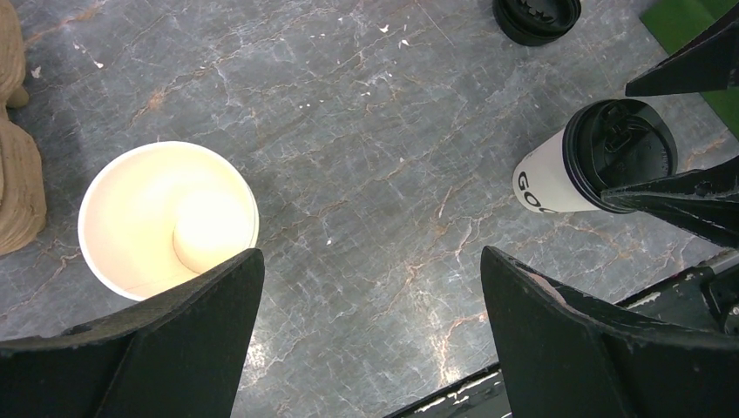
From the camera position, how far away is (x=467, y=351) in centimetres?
35.0

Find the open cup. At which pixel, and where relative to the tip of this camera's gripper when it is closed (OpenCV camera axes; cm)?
(166, 218), offset (-15.1, -1.3, 12.5)

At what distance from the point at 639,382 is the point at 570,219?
0.372 metres

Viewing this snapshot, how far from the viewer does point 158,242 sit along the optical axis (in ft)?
0.859

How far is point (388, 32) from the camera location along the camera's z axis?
39.0cm

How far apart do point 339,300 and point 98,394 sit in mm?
280

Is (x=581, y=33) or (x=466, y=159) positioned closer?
(x=466, y=159)

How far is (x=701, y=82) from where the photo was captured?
256mm

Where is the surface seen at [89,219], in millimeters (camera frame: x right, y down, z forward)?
(-149, 5, 194)

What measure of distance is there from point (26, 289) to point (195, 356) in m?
0.305

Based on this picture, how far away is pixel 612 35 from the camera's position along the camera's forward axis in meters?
0.448

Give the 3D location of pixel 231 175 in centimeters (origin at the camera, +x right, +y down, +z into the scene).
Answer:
(-8.3, -2.0, 21.6)

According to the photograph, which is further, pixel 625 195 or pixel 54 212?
pixel 54 212

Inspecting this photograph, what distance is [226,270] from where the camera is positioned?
11.7 centimetres

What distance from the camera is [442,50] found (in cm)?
39.9

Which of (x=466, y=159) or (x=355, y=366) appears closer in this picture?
(x=355, y=366)

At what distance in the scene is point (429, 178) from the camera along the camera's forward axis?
1.219 feet
